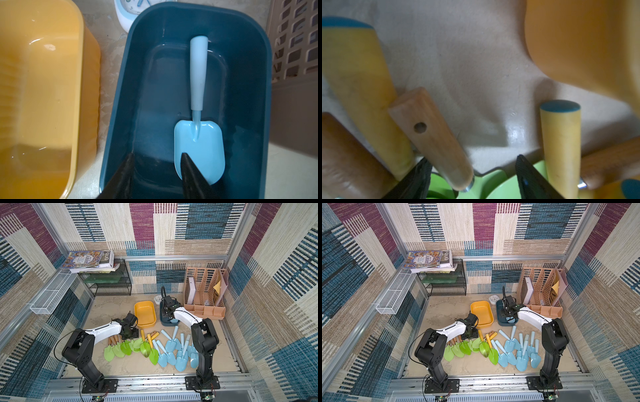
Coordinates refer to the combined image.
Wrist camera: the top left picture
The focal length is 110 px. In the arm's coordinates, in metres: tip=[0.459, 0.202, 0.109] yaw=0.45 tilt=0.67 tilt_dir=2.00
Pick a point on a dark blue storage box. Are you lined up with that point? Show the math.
Dark blue storage box: pixel (134, 69)
Spot straight below the gripper: (157, 144)
Error right in the picture ≈ -0.033 m
Error up in the picture ≈ 0.098 m
Picture right, in the arm's axes = (cos(yaw), sin(yaw)) = (cos(0.45), sin(0.45)) = (0.900, 0.435)
Picture up, in the arm's axes = (-sin(yaw), cos(yaw)) = (-0.435, 0.900)
Move = error right · picture right + error up · picture up = -0.033 · (0.900, 0.435) + 0.098 · (-0.435, 0.900) = (-0.072, 0.074) m
Goal = tip + move = (0.459, 0.202) + (-0.072, 0.074) = (0.387, 0.276) m
Distance to move = √((-0.072)² + 0.074²) = 0.103 m
Lined up (within 0.02 m)? 0.103 ≥ 0.02, so no
